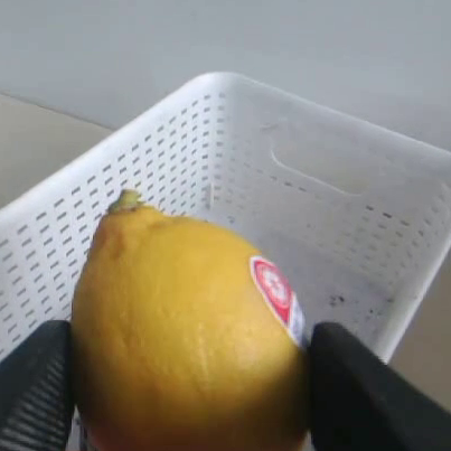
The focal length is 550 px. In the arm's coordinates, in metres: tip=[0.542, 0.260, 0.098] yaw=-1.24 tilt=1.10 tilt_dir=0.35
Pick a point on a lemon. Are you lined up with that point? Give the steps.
Lemon: pixel (191, 354)
Going straight down, the gripper lands at: (195, 362)
Error right in the picture ≈ 0.000 m
Error up in the picture ≈ -0.012 m
Picture right, in the arm's axes = (cos(yaw), sin(yaw)) = (cos(-1.24), sin(-1.24)) = (0.325, -0.946)
Picture up, in the arm's axes = (-sin(yaw), cos(yaw)) = (0.946, 0.325)
Move = error right × picture right + error up × picture up = 0.000 × (0.325, -0.946) + (-0.012) × (0.946, 0.325) = (-0.011, -0.004) m
New position = tip + move = (0.542, 0.260) + (-0.011, -0.004) = (0.531, 0.256) m
Distance to move = √((-0.011)² + (-0.004)²) = 0.012 m
Lined up (within 0.02 m)? 0.012 < 0.02, so yes
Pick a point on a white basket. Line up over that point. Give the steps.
White basket: pixel (301, 185)
Going straight down, the gripper lands at: (195, 362)
Error right in the picture ≈ 0.059 m
Error up in the picture ≈ 0.155 m
Picture right, in the arm's axes = (cos(yaw), sin(yaw)) = (cos(-1.24), sin(-1.24)) = (0.325, -0.946)
Picture up, in the arm's axes = (-sin(yaw), cos(yaw)) = (0.946, 0.325)
Move = error right × picture right + error up × picture up = 0.059 × (0.325, -0.946) + 0.155 × (0.946, 0.325) = (0.166, -0.005) m
New position = tip + move = (0.542, 0.260) + (0.166, -0.005) = (0.708, 0.255) m
Distance to move = √(0.166² + (-0.005)²) = 0.166 m
Lined up before the move (within 0.02 m)? 0.166 ≥ 0.02, so no
